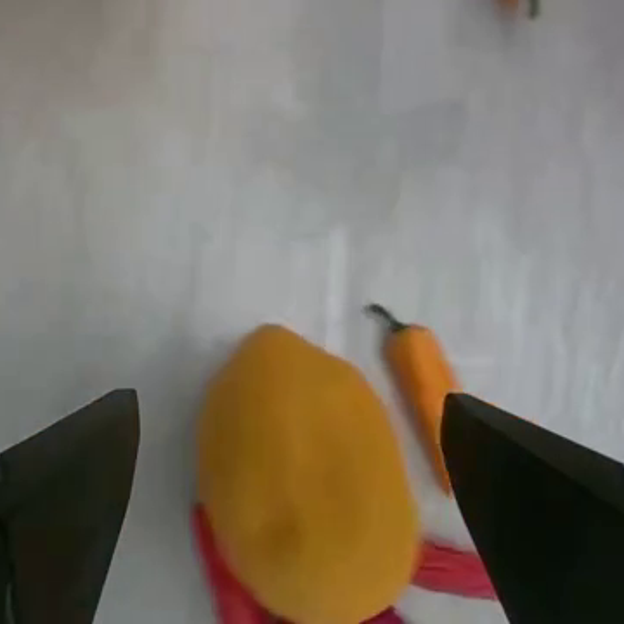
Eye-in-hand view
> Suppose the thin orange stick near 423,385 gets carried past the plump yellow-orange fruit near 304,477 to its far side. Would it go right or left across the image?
Left.
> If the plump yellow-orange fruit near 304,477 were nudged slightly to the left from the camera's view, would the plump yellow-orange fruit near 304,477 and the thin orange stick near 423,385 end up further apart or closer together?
Further apart.
